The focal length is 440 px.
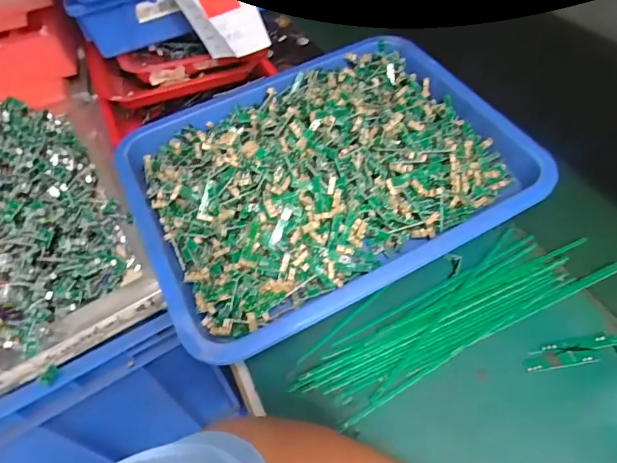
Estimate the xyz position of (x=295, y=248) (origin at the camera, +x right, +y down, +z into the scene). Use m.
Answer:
(-0.014, 0.017, 0.454)

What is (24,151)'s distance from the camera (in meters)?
0.489

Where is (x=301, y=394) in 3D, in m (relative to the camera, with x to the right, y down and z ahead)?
(-0.006, 0.153, 0.410)

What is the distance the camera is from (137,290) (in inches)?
18.15

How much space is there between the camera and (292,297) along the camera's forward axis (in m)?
0.437

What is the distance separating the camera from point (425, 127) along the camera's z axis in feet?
1.730

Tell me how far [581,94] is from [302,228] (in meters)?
0.653

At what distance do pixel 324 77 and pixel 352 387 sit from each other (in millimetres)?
406

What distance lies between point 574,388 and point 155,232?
433 mm

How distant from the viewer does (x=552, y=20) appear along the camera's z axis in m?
0.787

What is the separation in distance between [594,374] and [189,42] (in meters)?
0.623

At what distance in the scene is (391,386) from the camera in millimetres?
403

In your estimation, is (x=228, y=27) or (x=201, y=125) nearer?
(x=228, y=27)

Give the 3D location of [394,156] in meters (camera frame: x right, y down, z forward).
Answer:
(0.096, -0.084, 0.491)

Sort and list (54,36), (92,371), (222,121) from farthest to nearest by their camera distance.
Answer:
1. (54,36)
2. (222,121)
3. (92,371)

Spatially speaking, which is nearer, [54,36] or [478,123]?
[478,123]

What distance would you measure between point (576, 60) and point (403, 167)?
53.2 cm

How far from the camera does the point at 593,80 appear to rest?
0.775 meters

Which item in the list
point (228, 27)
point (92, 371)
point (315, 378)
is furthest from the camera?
point (228, 27)

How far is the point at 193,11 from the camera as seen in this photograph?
507 millimetres

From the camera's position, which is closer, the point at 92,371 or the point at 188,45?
the point at 92,371

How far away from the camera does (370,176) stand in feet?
1.564

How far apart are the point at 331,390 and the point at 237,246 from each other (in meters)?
0.168
